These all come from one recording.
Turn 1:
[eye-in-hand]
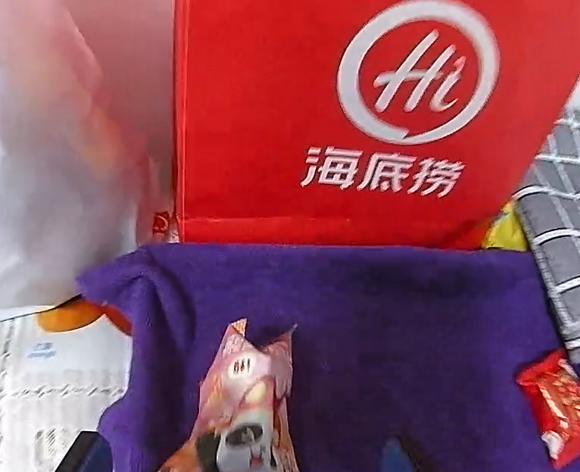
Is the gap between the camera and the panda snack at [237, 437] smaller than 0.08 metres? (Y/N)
N
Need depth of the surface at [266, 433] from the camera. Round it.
0.18 metres
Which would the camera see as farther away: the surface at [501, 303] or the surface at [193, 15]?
the surface at [501, 303]
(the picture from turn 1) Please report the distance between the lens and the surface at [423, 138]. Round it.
0.24 metres
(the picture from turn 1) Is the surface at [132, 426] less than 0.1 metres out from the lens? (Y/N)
N
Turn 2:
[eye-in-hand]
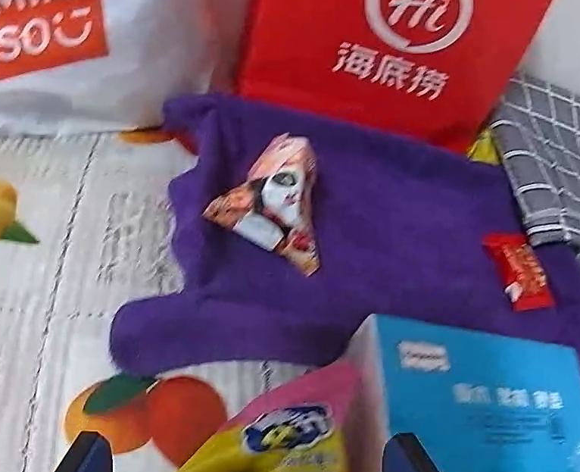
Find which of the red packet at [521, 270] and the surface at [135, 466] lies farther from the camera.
the red packet at [521, 270]
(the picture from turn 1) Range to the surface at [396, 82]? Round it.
0.22 metres
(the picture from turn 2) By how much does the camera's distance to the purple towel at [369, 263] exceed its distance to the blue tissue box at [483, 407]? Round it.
0.12 metres
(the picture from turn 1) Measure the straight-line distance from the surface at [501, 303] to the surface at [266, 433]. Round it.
0.22 metres
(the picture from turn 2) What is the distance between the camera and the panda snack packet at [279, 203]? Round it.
0.27 metres
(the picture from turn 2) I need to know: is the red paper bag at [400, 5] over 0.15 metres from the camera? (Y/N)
Y
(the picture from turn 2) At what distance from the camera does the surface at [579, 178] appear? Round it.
0.45 metres
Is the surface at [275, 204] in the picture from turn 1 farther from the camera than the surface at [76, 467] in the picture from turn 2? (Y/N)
Y
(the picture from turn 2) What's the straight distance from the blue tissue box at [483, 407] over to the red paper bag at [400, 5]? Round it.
0.28 metres
